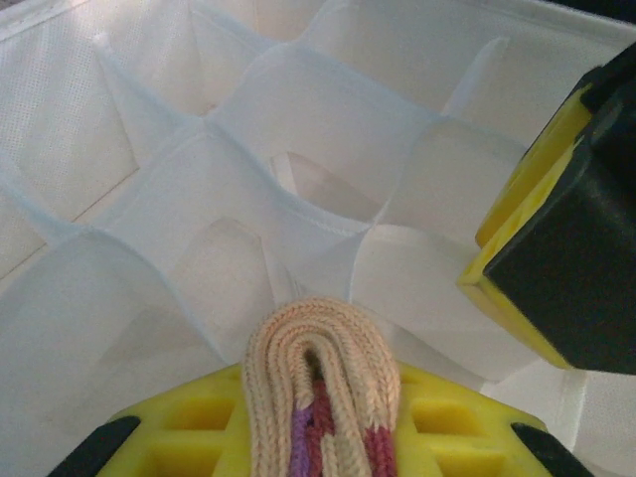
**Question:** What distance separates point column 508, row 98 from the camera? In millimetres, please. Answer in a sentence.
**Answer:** The z-distance from the camera to point column 508, row 98 is 198 mm.

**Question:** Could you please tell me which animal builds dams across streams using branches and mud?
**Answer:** Beavers build dams across streams using branches and mud.

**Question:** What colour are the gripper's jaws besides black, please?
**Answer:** Yellow.

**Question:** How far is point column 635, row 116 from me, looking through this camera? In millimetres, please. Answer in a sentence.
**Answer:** Point column 635, row 116 is at a depth of 70 mm.

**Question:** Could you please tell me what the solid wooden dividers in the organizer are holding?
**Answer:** The dividers are thin fabric, not wood.

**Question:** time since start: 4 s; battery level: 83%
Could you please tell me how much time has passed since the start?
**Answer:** 4 seconds have passed since the start.

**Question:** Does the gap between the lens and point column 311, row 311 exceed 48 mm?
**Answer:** yes

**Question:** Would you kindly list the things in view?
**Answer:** I can see a folded knit item, a white fabric organizer with compartments, and parts of a gripper.

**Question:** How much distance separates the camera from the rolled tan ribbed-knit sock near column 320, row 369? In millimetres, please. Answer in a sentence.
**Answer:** From where the picture was taken, the rolled tan ribbed-knit sock near column 320, row 369 is about 66 mm away.

